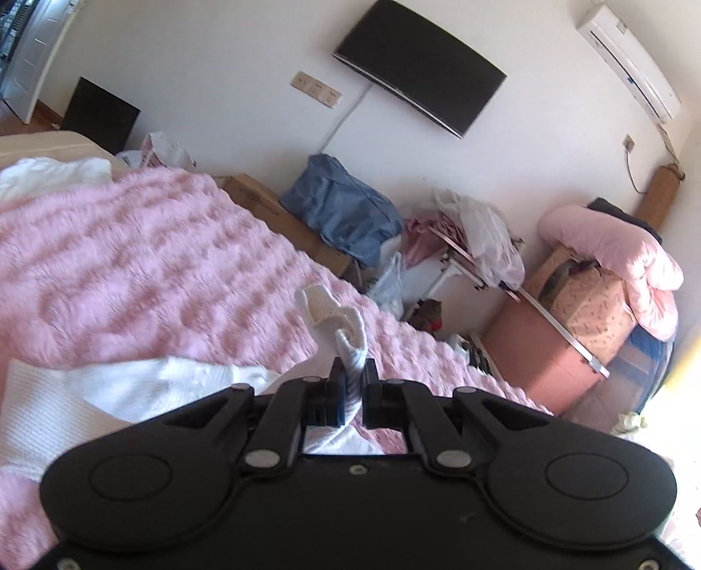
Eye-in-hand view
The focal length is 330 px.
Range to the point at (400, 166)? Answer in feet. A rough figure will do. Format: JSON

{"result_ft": 5}

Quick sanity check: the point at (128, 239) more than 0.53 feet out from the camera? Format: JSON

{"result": true}

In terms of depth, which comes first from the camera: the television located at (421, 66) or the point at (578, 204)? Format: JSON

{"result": "television located at (421, 66)"}

